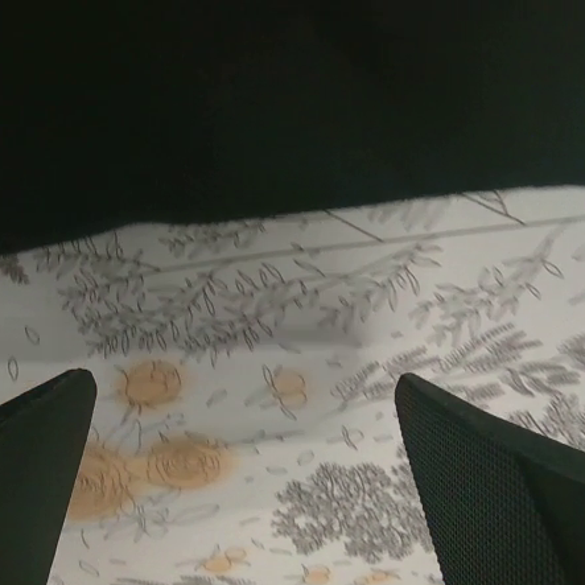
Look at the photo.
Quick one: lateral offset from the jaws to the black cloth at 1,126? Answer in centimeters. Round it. left 5cm
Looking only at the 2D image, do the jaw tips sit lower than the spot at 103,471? no
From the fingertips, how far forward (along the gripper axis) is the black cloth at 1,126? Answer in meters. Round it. about 0.03m
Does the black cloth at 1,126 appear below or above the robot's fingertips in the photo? above
